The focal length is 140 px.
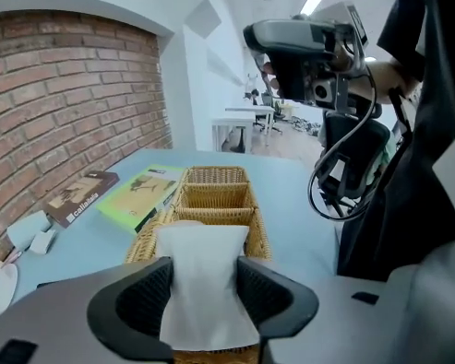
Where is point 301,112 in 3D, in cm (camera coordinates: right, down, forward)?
(253.7, -231.9, 435.2)

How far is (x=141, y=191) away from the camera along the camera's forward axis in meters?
0.308

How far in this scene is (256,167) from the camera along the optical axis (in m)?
0.504

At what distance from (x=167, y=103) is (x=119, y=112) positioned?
41.8 centimetres

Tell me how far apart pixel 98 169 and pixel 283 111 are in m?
5.396

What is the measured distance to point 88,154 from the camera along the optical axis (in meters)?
0.378

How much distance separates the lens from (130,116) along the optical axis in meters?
0.573

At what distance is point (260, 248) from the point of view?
161 millimetres

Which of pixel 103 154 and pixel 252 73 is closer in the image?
pixel 103 154

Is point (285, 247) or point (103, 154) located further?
point (103, 154)

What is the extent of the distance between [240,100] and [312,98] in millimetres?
4691

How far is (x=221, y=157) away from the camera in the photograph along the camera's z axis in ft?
1.872

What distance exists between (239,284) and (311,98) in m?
0.243

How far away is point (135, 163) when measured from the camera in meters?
0.520

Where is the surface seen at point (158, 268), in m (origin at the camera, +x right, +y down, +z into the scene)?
(-0.040, 0.053, 0.068)

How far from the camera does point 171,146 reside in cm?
101.7

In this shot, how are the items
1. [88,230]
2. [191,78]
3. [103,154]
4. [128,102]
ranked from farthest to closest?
[191,78], [128,102], [103,154], [88,230]
